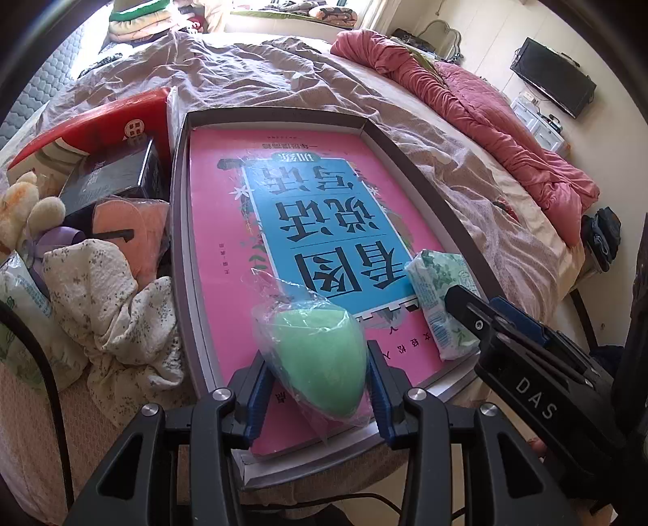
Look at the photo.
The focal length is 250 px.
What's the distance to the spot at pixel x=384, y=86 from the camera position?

roughly 58.1 centimeters

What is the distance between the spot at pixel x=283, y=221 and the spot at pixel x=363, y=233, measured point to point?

roughly 6.4 centimeters

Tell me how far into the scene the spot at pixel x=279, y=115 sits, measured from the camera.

roughly 23.1 centimeters

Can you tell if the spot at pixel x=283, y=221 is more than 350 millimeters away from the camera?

nope

